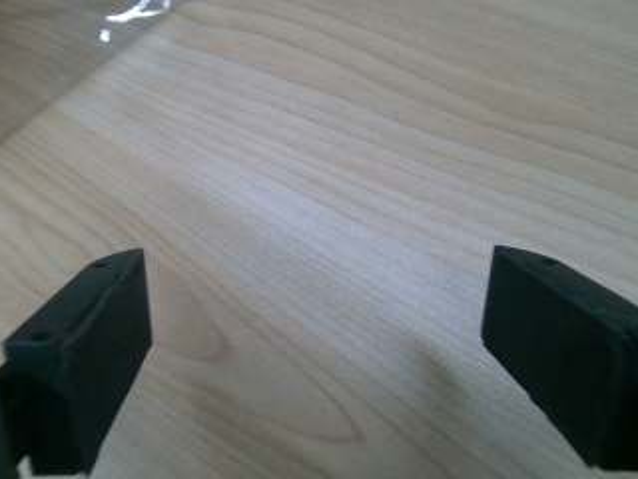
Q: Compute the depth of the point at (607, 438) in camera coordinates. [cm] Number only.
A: 6.8
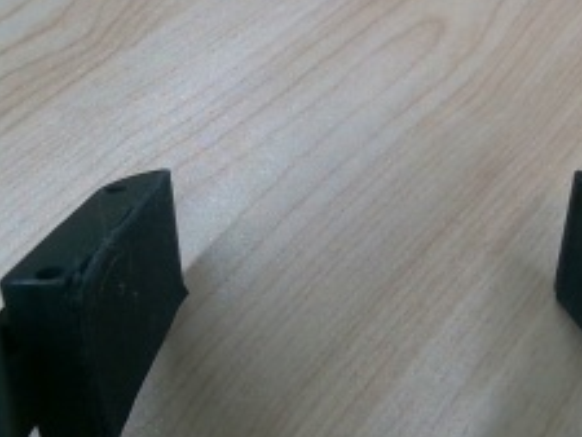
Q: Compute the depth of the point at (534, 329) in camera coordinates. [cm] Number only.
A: 9.9
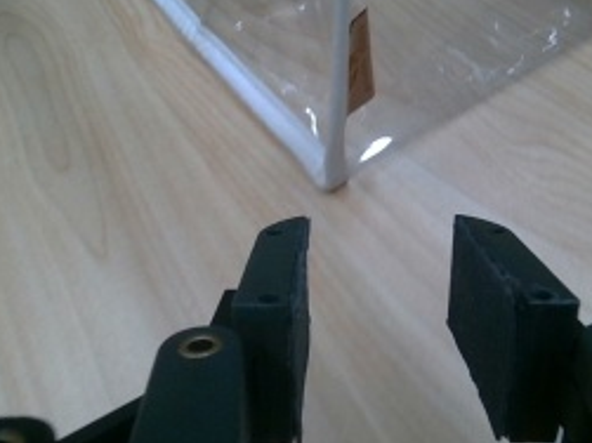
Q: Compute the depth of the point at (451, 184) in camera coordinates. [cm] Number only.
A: 18.3
